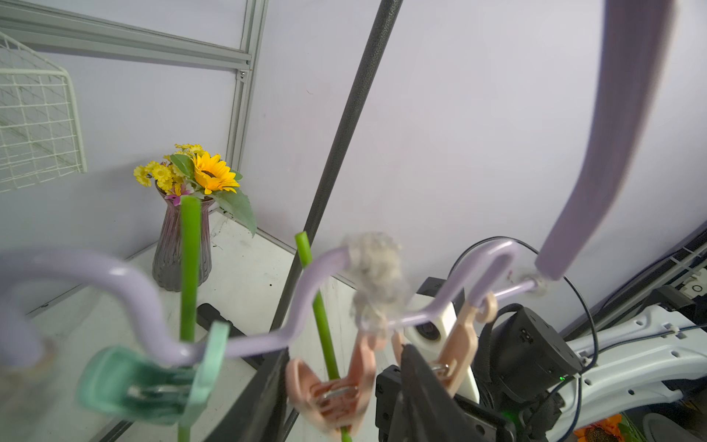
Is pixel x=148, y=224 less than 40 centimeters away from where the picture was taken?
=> No.
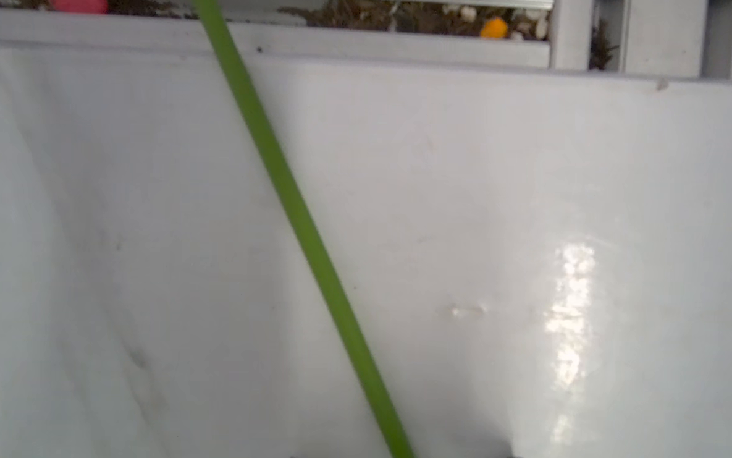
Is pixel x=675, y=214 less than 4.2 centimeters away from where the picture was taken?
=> No.
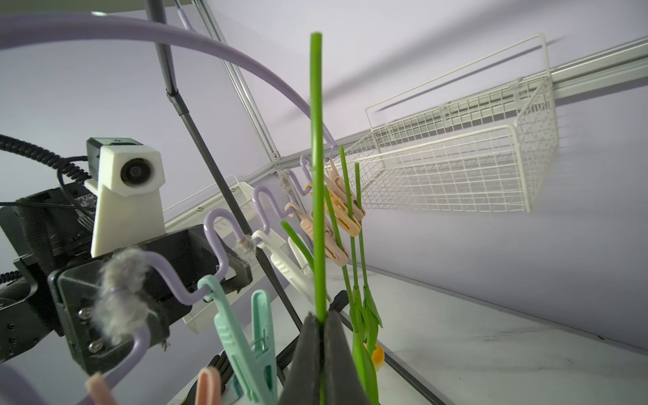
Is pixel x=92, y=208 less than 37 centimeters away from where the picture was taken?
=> Yes.
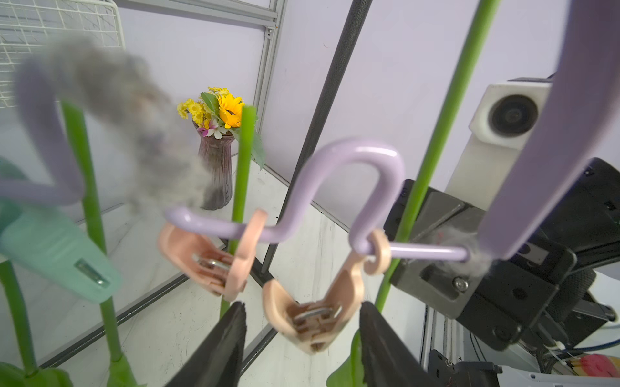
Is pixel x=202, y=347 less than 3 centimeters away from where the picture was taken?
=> No.
